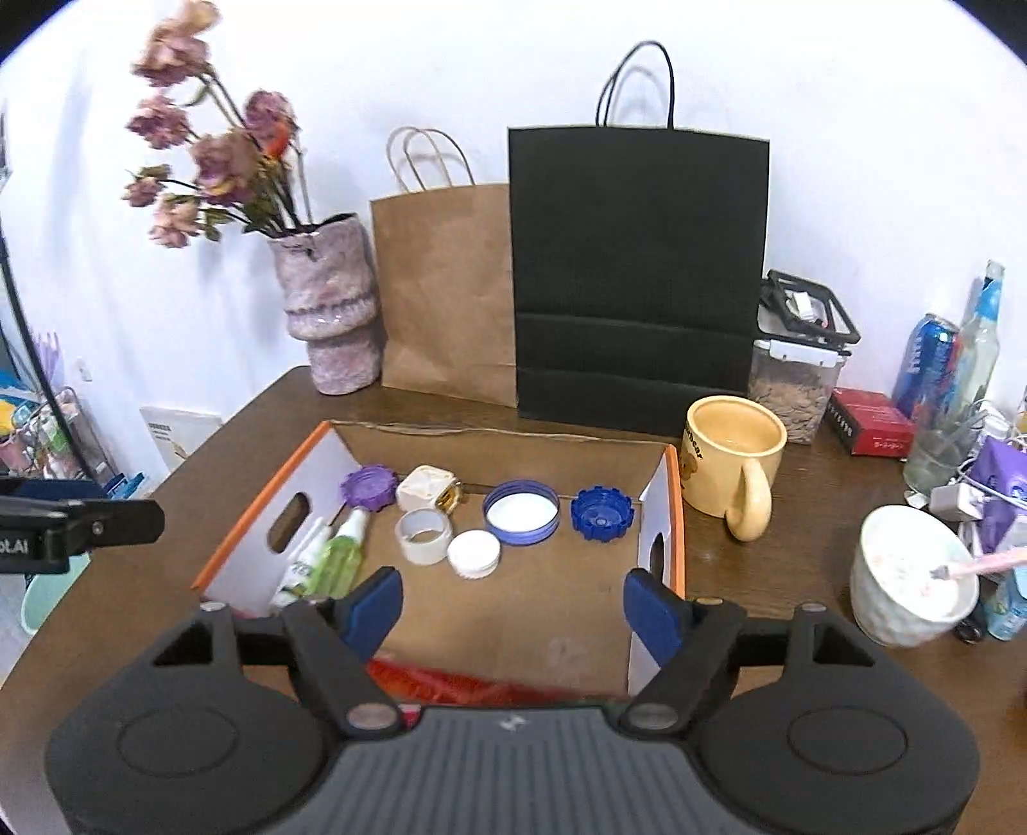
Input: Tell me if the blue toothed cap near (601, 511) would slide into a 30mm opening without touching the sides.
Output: no
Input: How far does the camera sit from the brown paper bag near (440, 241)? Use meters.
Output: 0.513m
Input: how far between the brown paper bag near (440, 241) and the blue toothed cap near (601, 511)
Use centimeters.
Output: 35.8cm
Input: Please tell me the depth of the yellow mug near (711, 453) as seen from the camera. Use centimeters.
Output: 37.2cm
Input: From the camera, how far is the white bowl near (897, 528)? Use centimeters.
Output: 29.0cm
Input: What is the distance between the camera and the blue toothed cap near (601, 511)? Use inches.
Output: 15.7in
